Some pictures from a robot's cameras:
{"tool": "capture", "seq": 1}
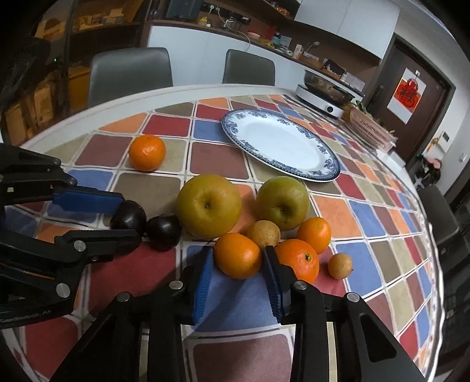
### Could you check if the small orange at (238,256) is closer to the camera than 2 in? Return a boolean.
False

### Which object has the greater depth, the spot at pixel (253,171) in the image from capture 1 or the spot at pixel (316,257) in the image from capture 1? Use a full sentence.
In terms of distance to the camera, between the spot at pixel (253,171) in the image from capture 1 and the spot at pixel (316,257) in the image from capture 1 the larger belongs to the spot at pixel (253,171) in the image from capture 1.

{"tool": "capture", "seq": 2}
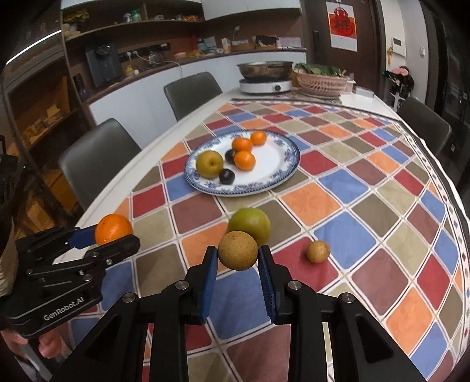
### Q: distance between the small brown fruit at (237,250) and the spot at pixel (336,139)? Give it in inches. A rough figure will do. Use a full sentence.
Measured in 3D, the distance from the small brown fruit at (237,250) to the spot at pixel (336,139) is 15 in.

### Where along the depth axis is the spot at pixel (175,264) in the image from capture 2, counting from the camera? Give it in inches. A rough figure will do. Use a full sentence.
The spot at pixel (175,264) in the image from capture 2 is at a depth of 8 in.

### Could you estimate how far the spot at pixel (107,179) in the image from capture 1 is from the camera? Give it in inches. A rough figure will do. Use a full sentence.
The spot at pixel (107,179) in the image from capture 1 has a depth from the camera of 6 in.

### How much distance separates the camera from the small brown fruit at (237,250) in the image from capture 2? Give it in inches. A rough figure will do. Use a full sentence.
In camera coordinates, the small brown fruit at (237,250) in the image from capture 2 has a depth of 4 in.

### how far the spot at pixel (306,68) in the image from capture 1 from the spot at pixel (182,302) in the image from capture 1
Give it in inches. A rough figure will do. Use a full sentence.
The spot at pixel (306,68) in the image from capture 1 and the spot at pixel (182,302) in the image from capture 1 sit about 83 in from each other.

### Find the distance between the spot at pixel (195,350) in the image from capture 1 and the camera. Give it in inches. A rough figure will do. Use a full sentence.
From the lens, the spot at pixel (195,350) in the image from capture 1 is about 3 in away.

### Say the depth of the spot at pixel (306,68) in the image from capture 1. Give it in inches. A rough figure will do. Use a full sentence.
The spot at pixel (306,68) in the image from capture 1 lies at roughly 55 in from the camera.

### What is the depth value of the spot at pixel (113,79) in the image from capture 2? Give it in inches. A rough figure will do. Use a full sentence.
In camera coordinates, the spot at pixel (113,79) in the image from capture 2 has a depth of 34 in.

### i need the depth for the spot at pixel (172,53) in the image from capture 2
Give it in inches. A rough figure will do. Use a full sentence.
Along the camera's viewing axis, the spot at pixel (172,53) in the image from capture 2 is 48 in out.

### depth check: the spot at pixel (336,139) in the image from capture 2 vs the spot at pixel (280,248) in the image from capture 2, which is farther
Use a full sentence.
When the spot at pixel (336,139) in the image from capture 2 and the spot at pixel (280,248) in the image from capture 2 are compared by camera distance, the farther is the spot at pixel (336,139) in the image from capture 2.

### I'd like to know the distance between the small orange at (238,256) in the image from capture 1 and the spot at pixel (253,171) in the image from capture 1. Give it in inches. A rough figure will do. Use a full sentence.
The actual distance between the small orange at (238,256) in the image from capture 1 and the spot at pixel (253,171) in the image from capture 1 is close to 5 in.

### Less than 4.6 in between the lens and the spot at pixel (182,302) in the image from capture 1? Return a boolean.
True

